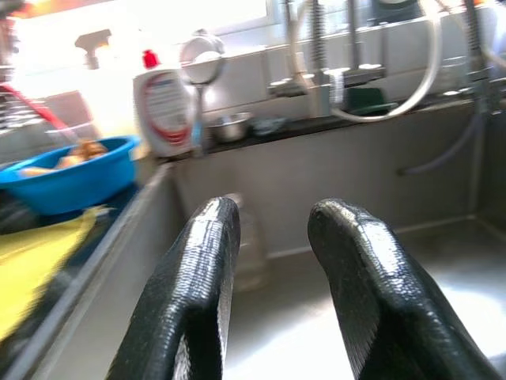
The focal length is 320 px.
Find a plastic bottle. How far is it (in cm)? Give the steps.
Location: (162, 100)
Endpoints: (154, 53), (171, 155)
Apparent size = sqrt((171 - 154)^2 + (155 - 53)^2) = 103 px
Real size: about 15.6 cm
Distance from the camera = focal length * real size / apparent size = 320 * 15.6 / 103 = 48.5 cm
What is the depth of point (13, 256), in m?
0.283
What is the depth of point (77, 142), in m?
0.533
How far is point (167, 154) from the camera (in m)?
0.513
